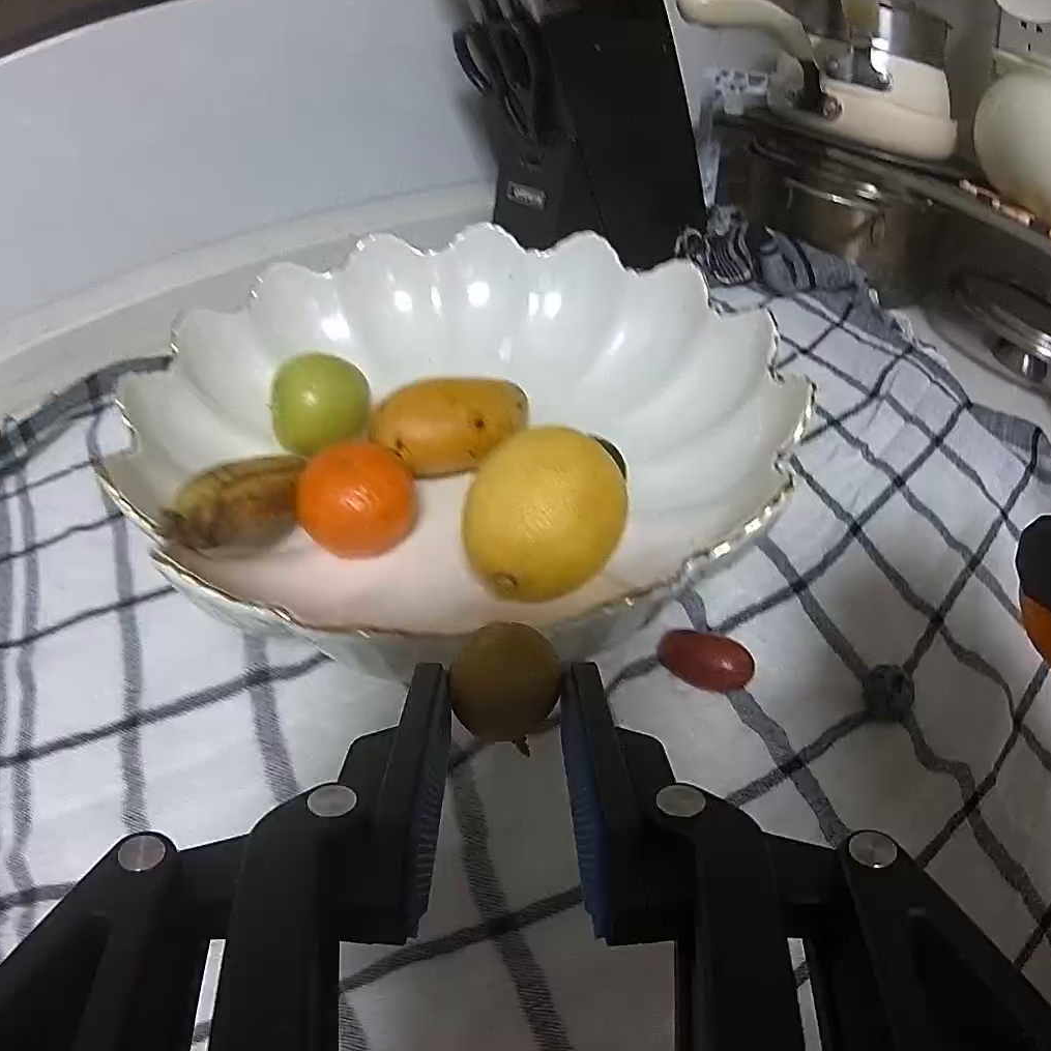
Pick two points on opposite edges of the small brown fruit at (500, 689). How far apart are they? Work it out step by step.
Actual size ~ 2.4 cm
Opposite edges: (476, 739), (531, 628)
Size in the image = sqrt((531 - 476)**2 + (739 - 628)**2) = 124 px
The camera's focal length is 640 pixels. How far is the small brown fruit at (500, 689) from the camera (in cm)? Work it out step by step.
Distance = focal length * actual size / size in the image = 640 * 2.4 / 124 = 12.4 cm
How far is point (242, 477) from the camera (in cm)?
20.7
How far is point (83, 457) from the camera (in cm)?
31.5
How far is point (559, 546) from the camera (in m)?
0.200
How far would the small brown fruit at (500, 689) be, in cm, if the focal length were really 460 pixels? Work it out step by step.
Distance = focal length * actual size / size in the image = 460 * 2.4 / 124 = 8.9 cm
